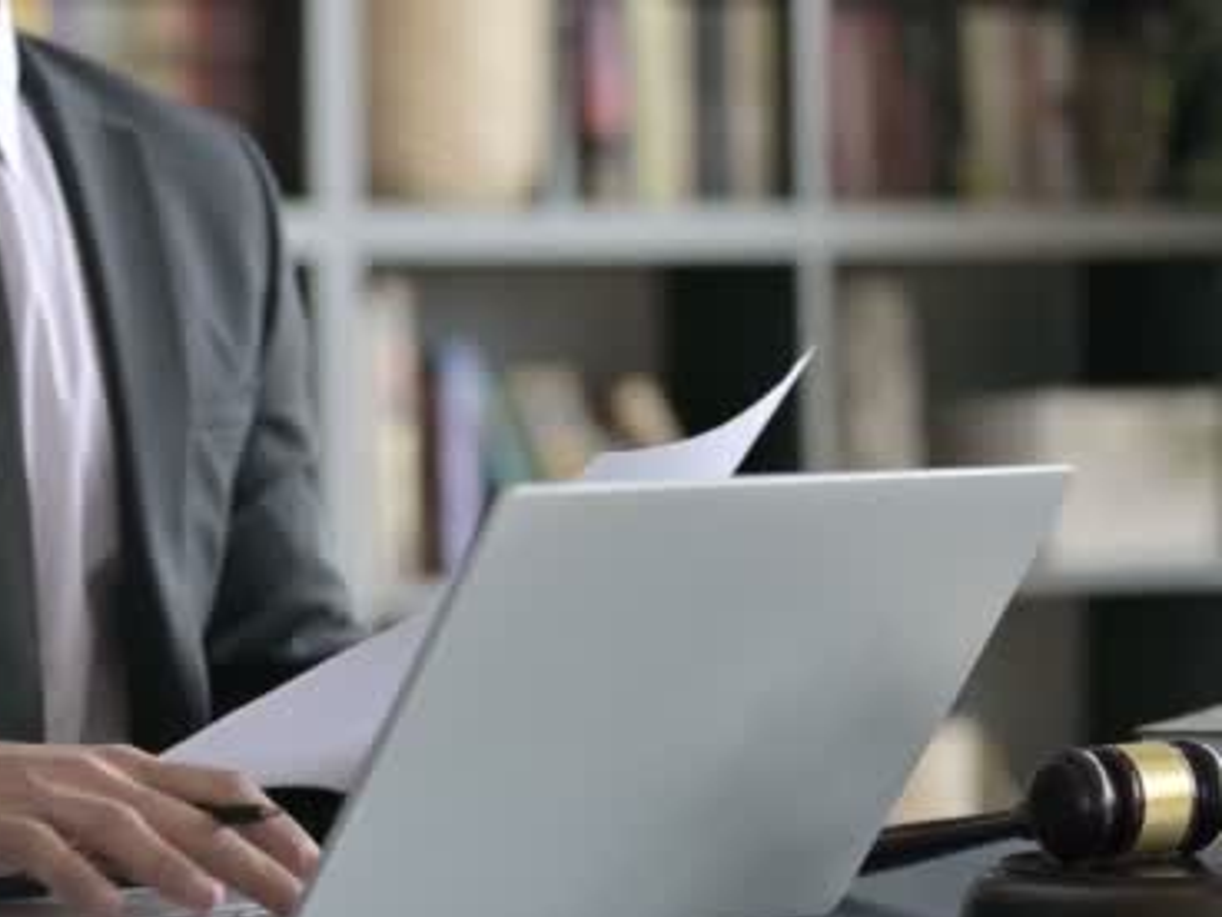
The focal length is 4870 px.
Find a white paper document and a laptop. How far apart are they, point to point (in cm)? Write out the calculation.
White paper document: at (376, 666), depth ≈ 192.2 cm
Laptop: at (615, 729), depth ≈ 184.1 cm
Gap across the image ≈ 9.0 cm
Depth gap = 192.2 - 184.1 = 8.1 cm
Total distance = sqrt(gap across the image^2 + depth gap^2) = sqrt(9.0^2 + 8.1^2) = 12.1 cm
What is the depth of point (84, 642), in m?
2.563
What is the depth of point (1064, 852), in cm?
193.2
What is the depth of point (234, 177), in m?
2.745
